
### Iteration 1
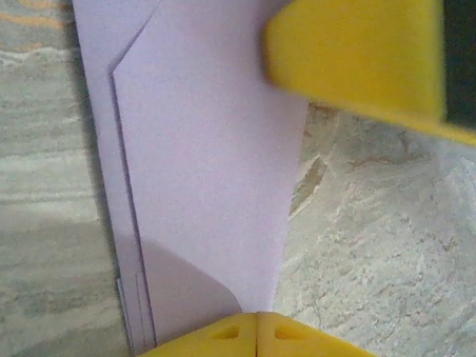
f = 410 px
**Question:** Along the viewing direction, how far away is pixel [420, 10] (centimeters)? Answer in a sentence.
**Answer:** Pixel [420, 10] is at a depth of 6.5 cm.

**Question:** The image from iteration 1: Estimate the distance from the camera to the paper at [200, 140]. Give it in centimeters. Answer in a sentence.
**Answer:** The distance between the camera and the paper at [200, 140] comes out to 8.5 cm.


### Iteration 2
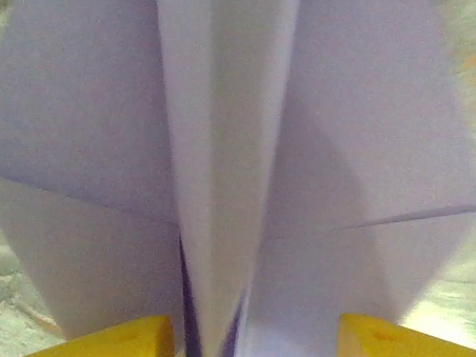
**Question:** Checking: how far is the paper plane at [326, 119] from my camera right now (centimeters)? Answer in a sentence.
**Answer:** The image puts the paper plane at [326, 119] at a depth of 10.5 cm.

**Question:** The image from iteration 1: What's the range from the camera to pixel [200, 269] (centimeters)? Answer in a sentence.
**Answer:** The image puts pixel [200, 269] at a depth of 8.6 cm.

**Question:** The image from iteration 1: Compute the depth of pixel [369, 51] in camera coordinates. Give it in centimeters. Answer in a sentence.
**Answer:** Seen from the camera, pixel [369, 51] lies at a depth of 7.2 cm.

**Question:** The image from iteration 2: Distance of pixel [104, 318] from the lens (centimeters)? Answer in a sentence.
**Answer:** The distance between the lens and pixel [104, 318] is 11.3 cm.

